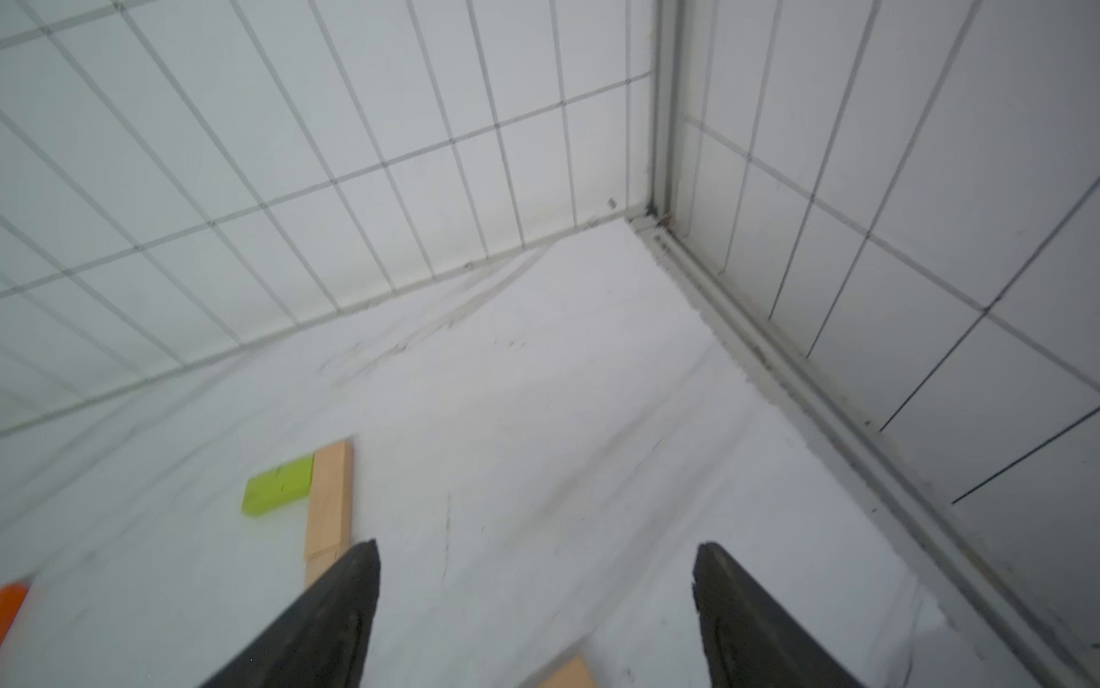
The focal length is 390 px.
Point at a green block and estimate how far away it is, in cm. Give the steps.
Location: (280, 485)
Endpoints: (242, 501), (311, 473)
Apparent size = sqrt((311 - 242)^2 + (501 - 473)^2) = 74 px
Physical size: about 6.0 cm
Depth = focal length * physical size / apparent size = 390 * 6.0 / 74 = 31.6 cm
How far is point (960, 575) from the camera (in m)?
0.222
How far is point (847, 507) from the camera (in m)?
0.251
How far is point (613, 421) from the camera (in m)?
0.321
